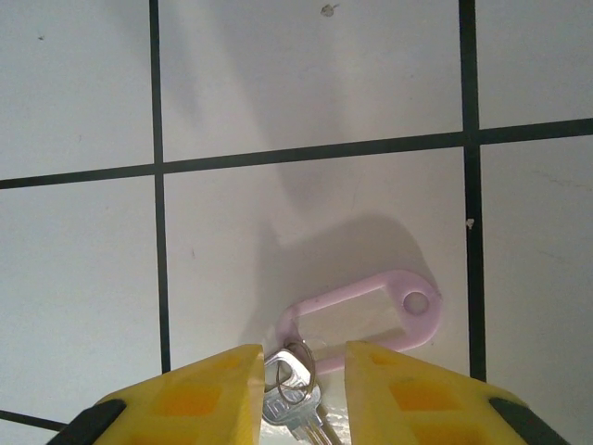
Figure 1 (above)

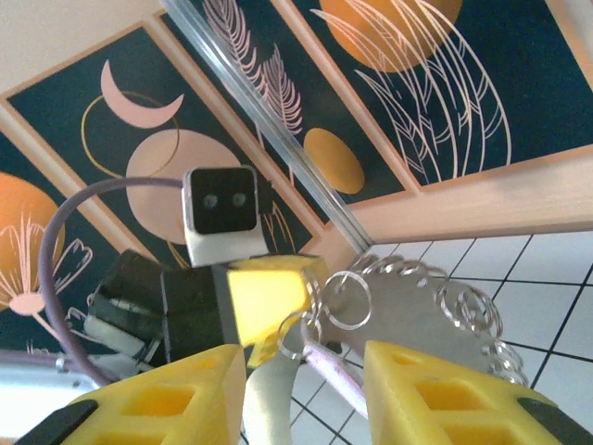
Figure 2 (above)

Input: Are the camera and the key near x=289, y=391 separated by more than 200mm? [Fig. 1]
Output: No.
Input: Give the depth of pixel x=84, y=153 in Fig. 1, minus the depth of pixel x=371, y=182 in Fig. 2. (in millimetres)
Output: -648
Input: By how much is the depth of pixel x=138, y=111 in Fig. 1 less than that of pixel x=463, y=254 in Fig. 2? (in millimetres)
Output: 500
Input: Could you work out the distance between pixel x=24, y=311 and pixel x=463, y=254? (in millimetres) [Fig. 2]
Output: 789
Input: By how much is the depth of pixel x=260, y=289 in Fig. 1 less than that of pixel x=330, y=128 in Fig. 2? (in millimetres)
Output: 648
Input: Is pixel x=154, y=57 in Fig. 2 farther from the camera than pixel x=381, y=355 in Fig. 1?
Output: Yes.
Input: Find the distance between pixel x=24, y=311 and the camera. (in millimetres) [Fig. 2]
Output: 656
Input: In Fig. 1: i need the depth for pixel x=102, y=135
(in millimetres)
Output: 136
